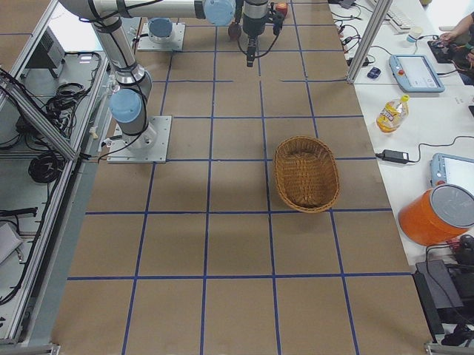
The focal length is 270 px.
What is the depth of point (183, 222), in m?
1.044
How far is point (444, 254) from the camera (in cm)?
105.2
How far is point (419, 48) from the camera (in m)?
1.661
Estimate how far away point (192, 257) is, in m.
0.979
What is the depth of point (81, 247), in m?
0.999
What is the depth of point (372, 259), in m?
0.970
